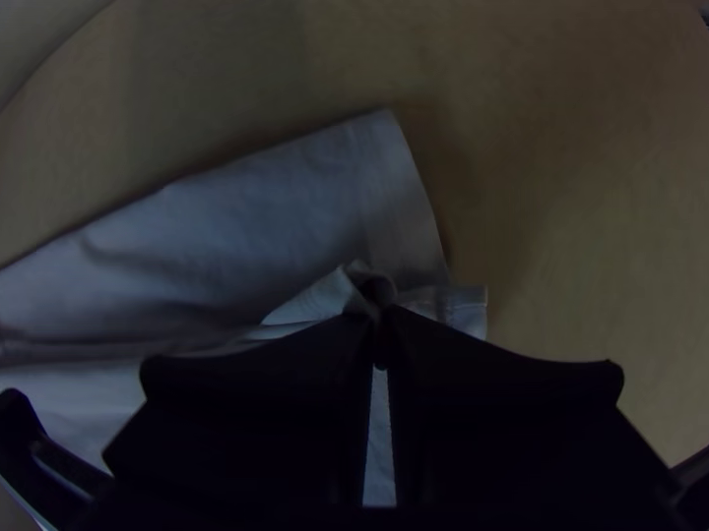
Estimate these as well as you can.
the surface at (443, 273) observed depth = 122 mm
lens-to-surface at (544, 190) distance = 131 mm
camera depth of the surface at (635, 308) = 130 mm
sensor-to-surface at (299, 199) distance = 126 mm
